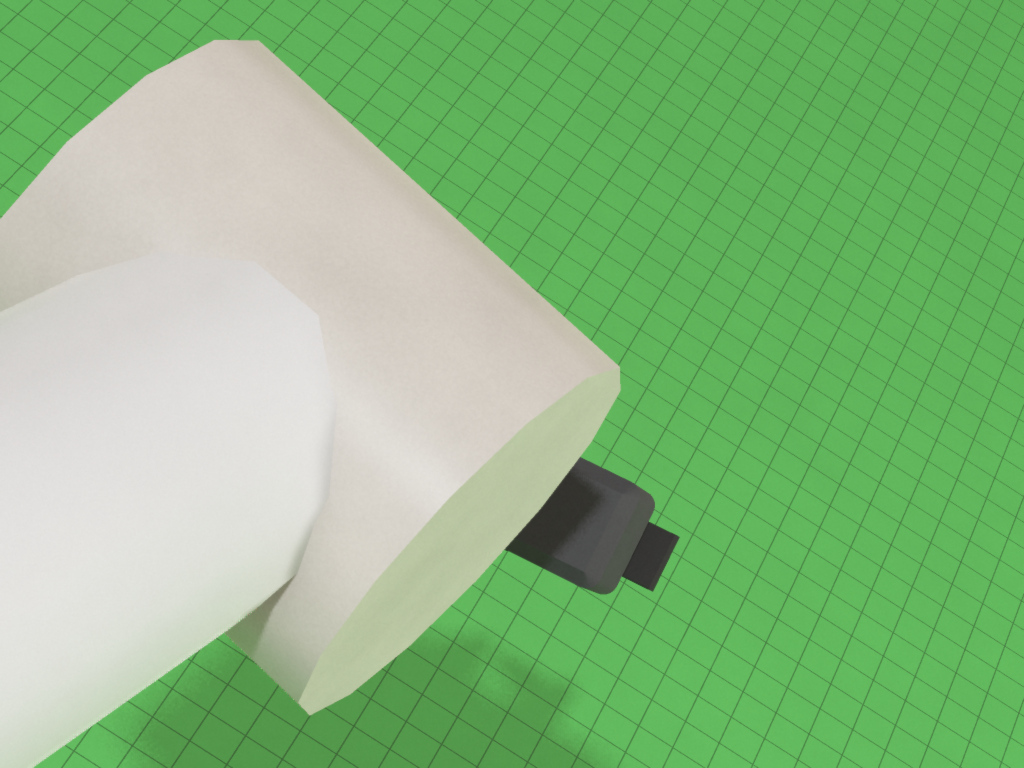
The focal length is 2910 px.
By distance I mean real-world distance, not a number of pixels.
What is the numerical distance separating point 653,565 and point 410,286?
192 millimetres

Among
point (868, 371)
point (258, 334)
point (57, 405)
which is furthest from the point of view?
point (868, 371)

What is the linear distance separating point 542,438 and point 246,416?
7.4cm

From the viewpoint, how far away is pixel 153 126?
22.42 inches

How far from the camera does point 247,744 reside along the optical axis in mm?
1140

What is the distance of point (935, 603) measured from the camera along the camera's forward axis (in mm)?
1360

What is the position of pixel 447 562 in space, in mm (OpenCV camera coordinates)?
(-13, 37, 595)

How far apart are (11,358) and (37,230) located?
6.6 centimetres

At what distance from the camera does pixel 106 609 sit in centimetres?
48.8

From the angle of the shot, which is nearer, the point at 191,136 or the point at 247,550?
the point at 247,550

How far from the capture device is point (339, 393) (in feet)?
1.812

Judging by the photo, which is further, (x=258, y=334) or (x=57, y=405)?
(x=258, y=334)

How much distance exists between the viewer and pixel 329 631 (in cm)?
55.7

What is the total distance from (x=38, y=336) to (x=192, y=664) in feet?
2.139

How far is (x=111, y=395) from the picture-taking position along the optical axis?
0.506 m

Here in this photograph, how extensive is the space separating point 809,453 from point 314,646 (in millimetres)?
852

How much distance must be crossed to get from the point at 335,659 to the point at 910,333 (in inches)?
37.15

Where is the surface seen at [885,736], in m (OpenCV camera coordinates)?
(0.166, 0.156, 1.289)

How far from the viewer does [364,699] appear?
118.0 cm

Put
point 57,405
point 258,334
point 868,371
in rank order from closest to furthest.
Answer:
point 57,405 < point 258,334 < point 868,371

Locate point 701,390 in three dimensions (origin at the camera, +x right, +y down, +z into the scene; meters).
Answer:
(0.091, 0.003, 1.389)

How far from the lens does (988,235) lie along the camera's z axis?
1.568m
